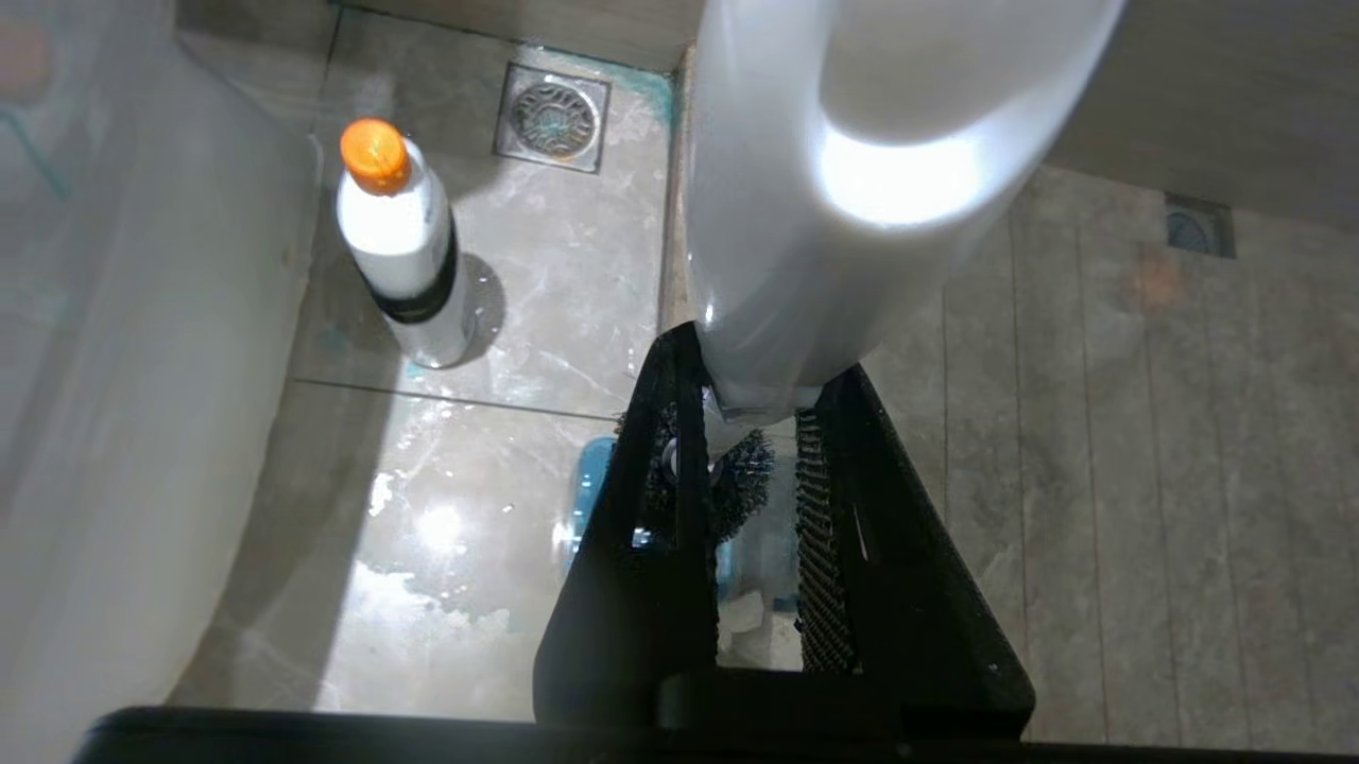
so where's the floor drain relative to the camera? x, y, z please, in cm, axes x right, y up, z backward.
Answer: (-13.1, 26.2, -67.4)
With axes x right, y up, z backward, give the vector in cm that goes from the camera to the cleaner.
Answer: (-15.7, 7.7, -38.3)
